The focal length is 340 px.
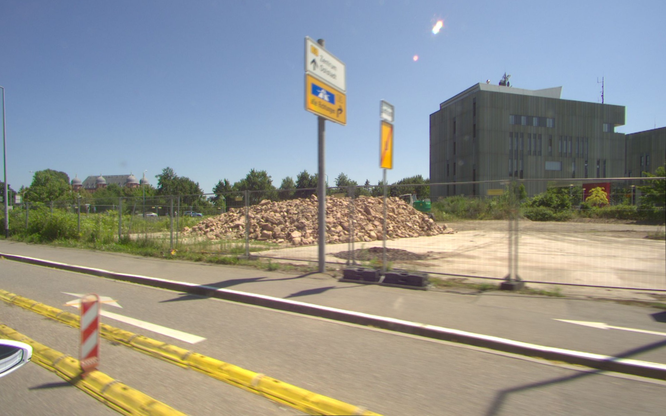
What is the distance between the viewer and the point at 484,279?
21.8 feet

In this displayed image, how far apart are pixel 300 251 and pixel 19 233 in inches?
714

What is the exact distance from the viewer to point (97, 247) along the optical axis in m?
13.6

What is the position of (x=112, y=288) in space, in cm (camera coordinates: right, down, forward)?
(-478, 156, 738)

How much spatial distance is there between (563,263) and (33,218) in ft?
88.7

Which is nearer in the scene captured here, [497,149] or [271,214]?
[271,214]

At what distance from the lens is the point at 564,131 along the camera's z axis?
71.2m

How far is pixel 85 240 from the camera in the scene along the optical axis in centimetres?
1482

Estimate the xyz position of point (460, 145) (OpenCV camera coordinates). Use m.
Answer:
(26.61, -13.89, 71.15)

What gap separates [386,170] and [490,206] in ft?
145

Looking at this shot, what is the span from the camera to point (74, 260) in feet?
36.2

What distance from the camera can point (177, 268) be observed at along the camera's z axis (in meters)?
9.28

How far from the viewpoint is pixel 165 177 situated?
7300 centimetres

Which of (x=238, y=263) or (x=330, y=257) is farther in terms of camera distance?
(x=330, y=257)

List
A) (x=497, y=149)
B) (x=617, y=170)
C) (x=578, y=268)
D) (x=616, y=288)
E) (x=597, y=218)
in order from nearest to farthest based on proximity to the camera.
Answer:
(x=616, y=288)
(x=578, y=268)
(x=597, y=218)
(x=497, y=149)
(x=617, y=170)

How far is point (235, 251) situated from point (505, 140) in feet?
225

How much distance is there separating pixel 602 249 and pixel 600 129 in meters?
79.4

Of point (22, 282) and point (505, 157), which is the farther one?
point (505, 157)

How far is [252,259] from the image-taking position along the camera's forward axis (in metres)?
10.0

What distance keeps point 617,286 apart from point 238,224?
649 inches

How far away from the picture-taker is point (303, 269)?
8.54 meters

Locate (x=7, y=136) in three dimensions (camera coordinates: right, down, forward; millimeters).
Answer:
(-18619, -4274, 19468)

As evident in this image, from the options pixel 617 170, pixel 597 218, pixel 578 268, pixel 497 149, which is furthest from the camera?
pixel 617 170
